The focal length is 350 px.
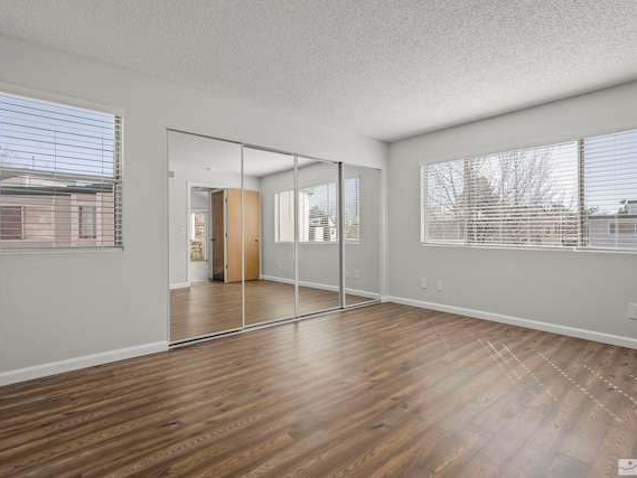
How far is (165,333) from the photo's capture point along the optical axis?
3.46 metres

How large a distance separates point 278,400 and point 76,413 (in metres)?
1.25

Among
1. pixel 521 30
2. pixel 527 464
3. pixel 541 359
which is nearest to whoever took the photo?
pixel 527 464

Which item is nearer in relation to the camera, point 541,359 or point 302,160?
point 541,359

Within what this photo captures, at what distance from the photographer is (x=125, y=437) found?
6.46 ft

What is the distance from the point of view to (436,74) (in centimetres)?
325

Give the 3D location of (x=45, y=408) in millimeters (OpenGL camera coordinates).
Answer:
(-1755, -1088, -2318)

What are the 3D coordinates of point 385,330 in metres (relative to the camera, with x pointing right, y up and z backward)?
(0.78, -1.05, -4.03)

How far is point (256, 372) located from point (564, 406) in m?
2.18

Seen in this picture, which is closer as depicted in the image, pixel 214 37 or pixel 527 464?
pixel 527 464

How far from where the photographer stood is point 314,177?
4.84 m

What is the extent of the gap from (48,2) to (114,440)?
8.97ft

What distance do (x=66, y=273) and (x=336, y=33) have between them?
287 centimetres

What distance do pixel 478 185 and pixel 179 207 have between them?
3.69 m

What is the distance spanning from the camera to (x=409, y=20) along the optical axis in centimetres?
244

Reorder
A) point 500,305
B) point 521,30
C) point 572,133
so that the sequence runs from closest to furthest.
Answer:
point 521,30, point 572,133, point 500,305

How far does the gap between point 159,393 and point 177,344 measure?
1104 millimetres

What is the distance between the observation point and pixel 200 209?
3.96 meters

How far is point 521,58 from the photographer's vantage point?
115 inches

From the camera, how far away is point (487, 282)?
4483mm

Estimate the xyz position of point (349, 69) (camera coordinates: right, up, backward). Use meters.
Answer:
(0.29, 1.54, -3.19)

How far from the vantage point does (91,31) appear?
2656 millimetres

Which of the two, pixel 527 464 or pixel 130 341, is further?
pixel 130 341
